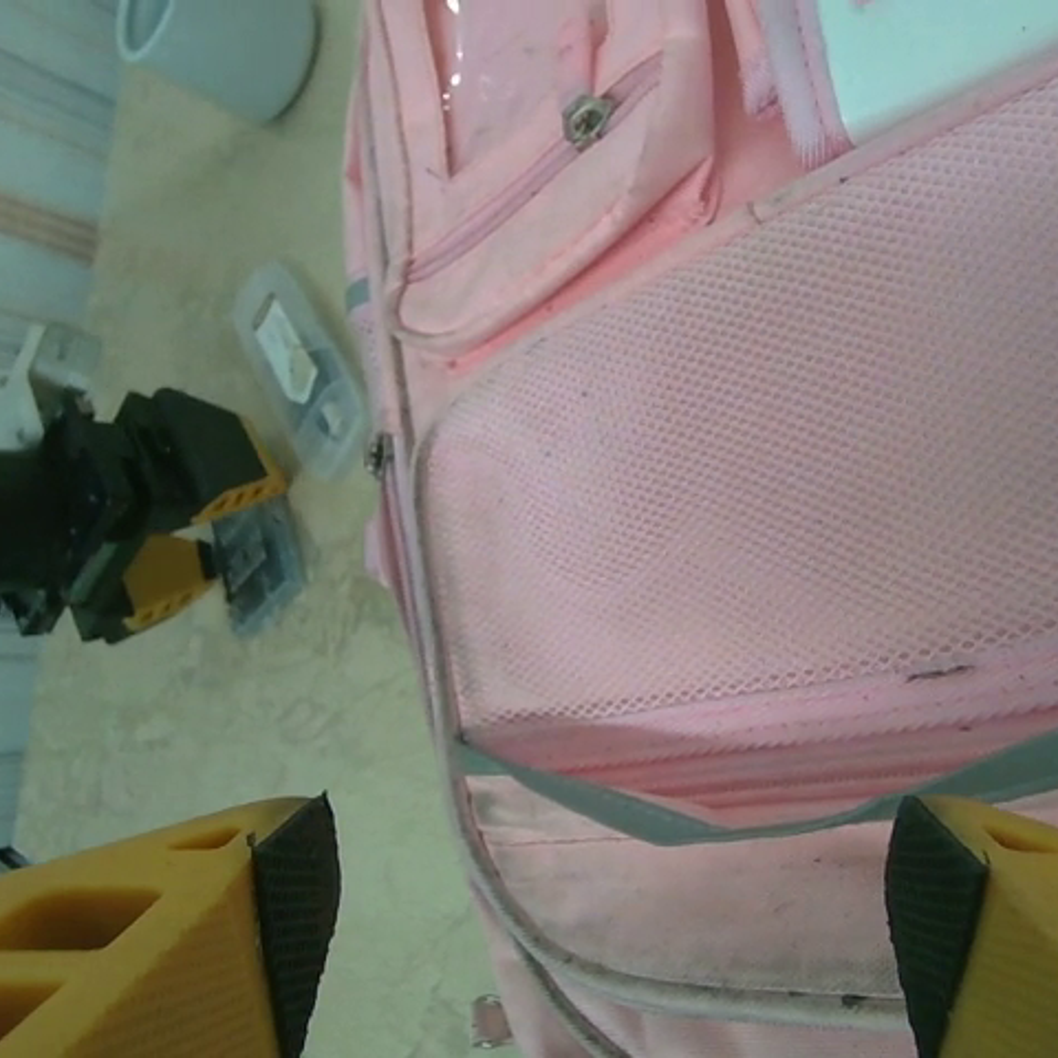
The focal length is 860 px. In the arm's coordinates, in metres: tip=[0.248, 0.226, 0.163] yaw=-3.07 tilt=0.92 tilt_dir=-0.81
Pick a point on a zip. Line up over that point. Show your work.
Zip: at (642, 78)
Spot straight below the gripper: (873, 801)
Error right in the picture ≈ -0.045 m
Error up in the picture ≈ 0.163 m
Picture right, in the arm's axes = (cos(yaw), sin(yaw)) = (cos(-3.07), sin(-3.07)) = (-0.997, -0.072)
Picture up, in the arm's axes = (-sin(yaw), cos(yaw)) = (0.072, -0.997)
Move = error right * picture right + error up * picture up = -0.045 * (-0.997, -0.072) + 0.163 * (0.072, -0.997) = (0.057, -0.159) m
Target = tip + move = (0.248, 0.226) + (0.057, -0.159) = (0.305, 0.067) m
Distance to move = sqrt(0.057^2 + (-0.159)^2) = 0.169 m
Lined up already (within 0.02 m)? 0.169 >= 0.02, so no
